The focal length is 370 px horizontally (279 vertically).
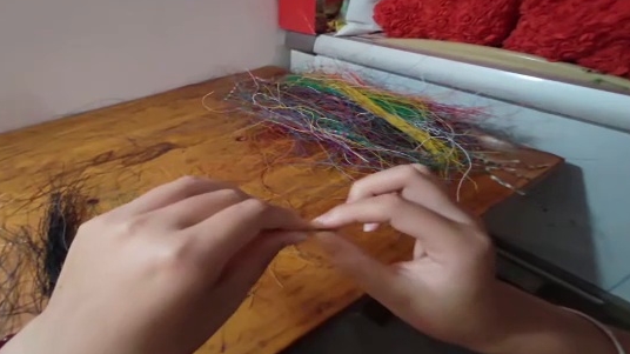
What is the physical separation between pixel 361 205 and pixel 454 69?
0.619 m

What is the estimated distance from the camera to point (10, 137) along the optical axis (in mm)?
619

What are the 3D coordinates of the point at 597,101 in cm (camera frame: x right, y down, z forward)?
(39.6, -15.0, 62.4)

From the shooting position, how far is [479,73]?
68.5cm

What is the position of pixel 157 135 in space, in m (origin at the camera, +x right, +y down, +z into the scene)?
(-0.295, -0.101, 0.647)

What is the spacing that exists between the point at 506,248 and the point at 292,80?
632 mm

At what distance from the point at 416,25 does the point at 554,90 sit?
28.2cm

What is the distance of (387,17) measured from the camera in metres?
0.746

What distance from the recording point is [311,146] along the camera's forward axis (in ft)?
2.081

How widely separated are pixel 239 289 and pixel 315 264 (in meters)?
0.279

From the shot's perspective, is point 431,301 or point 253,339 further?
point 253,339

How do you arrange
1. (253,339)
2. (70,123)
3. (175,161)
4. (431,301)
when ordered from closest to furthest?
1. (431,301)
2. (253,339)
3. (175,161)
4. (70,123)

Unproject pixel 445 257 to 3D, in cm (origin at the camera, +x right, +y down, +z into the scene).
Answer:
(5.7, 4.8, 19.5)

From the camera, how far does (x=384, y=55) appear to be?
77.5 cm

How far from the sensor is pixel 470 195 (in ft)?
1.845

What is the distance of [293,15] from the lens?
2.891 ft

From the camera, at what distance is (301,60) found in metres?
0.966

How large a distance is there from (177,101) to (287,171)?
37.9cm

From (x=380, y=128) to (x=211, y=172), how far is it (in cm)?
27.3

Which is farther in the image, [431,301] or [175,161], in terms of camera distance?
[175,161]

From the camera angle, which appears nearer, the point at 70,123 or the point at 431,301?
the point at 431,301

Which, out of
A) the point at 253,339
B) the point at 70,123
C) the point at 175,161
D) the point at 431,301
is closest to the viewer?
the point at 431,301

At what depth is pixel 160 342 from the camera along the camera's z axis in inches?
5.53
